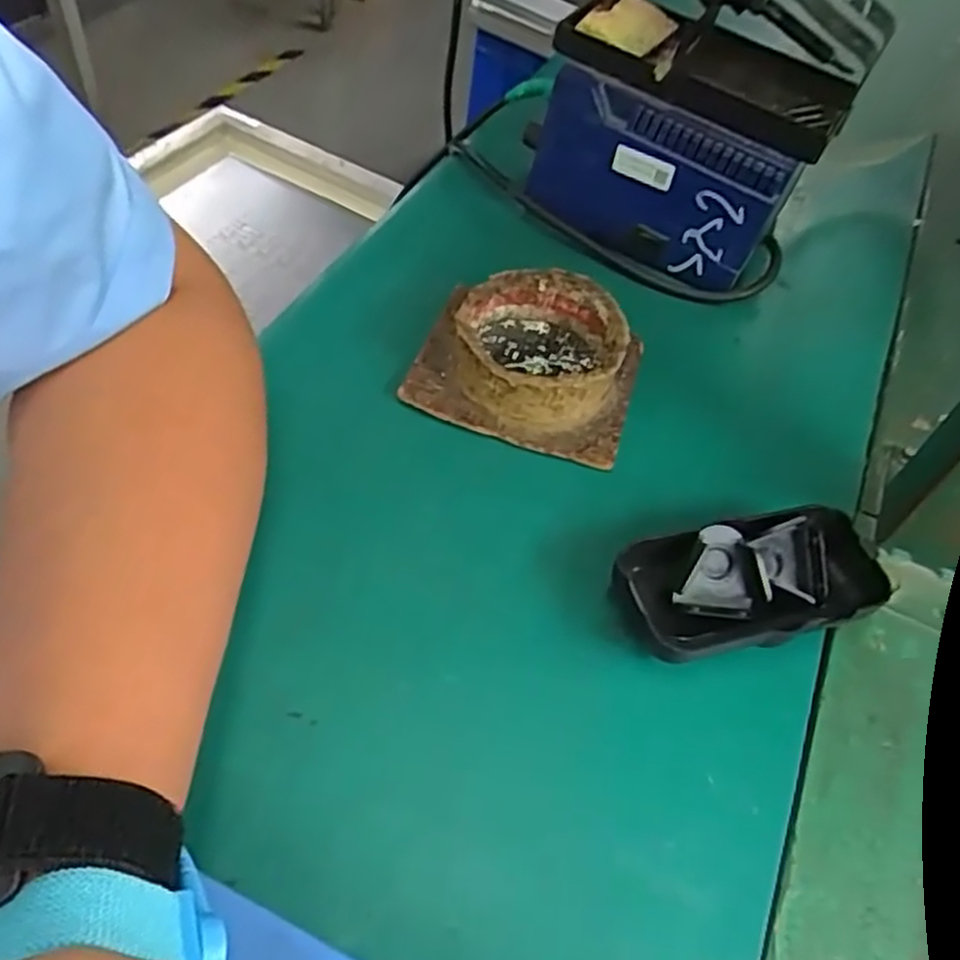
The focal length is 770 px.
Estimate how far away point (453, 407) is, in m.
0.369
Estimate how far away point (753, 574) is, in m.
0.306
